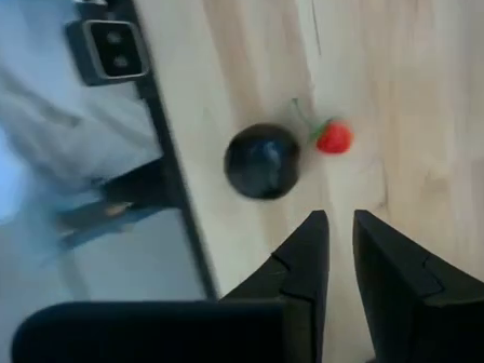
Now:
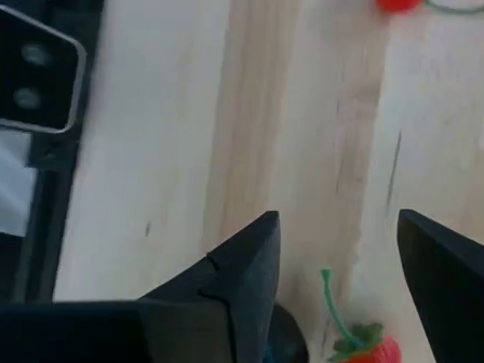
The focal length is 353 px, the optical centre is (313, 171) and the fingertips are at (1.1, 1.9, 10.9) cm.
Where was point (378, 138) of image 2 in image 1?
[300, 5]
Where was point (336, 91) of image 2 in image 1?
out of view
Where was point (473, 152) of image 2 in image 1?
out of view
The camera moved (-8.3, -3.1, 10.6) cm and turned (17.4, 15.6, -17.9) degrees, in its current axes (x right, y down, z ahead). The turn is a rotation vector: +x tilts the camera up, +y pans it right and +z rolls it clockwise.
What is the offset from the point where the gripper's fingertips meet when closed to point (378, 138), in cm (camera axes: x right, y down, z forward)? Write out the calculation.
Same point in image 1: (300, 5)
Lens distortion: small
With the camera's turn undone = (300, 5) rotated by (-17.4, -15.6, 17.9) degrees = (241, 108)
Parallax in x = 241 - 378 = -137 px
Pixels from centre = 241 - 313 = -72 px
Depth = (focal length * move right - pixels from centre * move ahead) / parallax = (353 * (-8.3) - (-72) * 10.6) / (-137) = (-2929.9 - (-763.2)) / (-137) = -2166.7 / (-137) = 15.8 cm
Right of the camera = (x - centre x) * depth / focal length = (378 - 313) * 15.8 / 353 = 2.9 cm
Down from the camera = (y - centre y) * depth / focal length = (138 - 171) * 15.8 / 353 = -1.5 cm
From the fingertips = (right, down, depth) - fingertips = (2.9, -1.5, 15.8) - (1.1, 1.9, 10.9) = (1.8, -3.4, 4.9) cm
Is that point where the fingertips would close? no
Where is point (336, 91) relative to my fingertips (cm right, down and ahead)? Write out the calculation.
Same point in image 1: out of view, so can't triangulate
Estimated depth ~ 15.9 cm
Right of the camera = (x - centre x) * depth / focal length = (336 - 313) * 15.9 / 353 = 1.0 cm
Down from the camera = (y - centre y) * depth / focal length = (91 - 171) * 15.9 / 353 = -3.6 cm
From the fingertips = (right, down, depth) - fingertips = (1.0, -3.6, 15.9) - (1.1, 1.9, 10.9) = (-0.1, -5.5, 5.0) cm
Is that point where the fingertips would close? no
